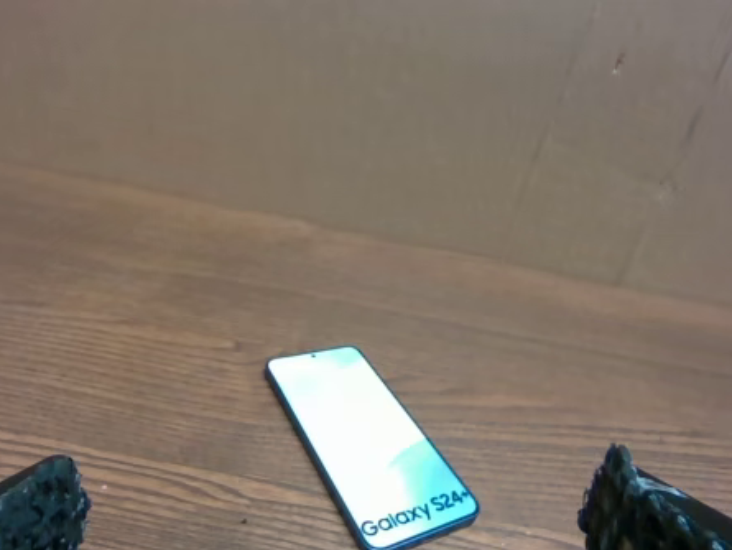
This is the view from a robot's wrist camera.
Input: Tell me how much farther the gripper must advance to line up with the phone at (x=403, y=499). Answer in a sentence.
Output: The fingertips would draw level with the phone at (x=403, y=499) after a forward move of 143 mm.
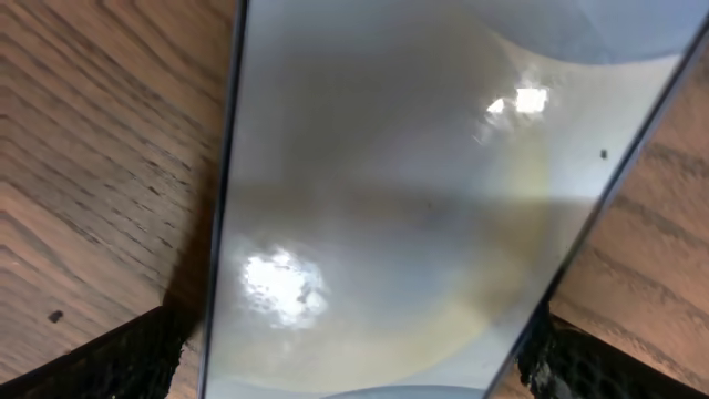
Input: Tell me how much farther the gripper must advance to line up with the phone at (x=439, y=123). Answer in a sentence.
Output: The fingertips would draw level with the phone at (x=439, y=123) after a forward move of 6 mm.
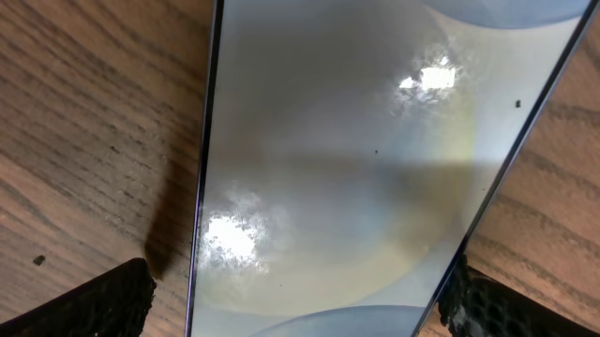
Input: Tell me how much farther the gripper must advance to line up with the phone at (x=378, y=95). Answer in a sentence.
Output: The fingertips would draw level with the phone at (x=378, y=95) after a forward move of 6 mm.
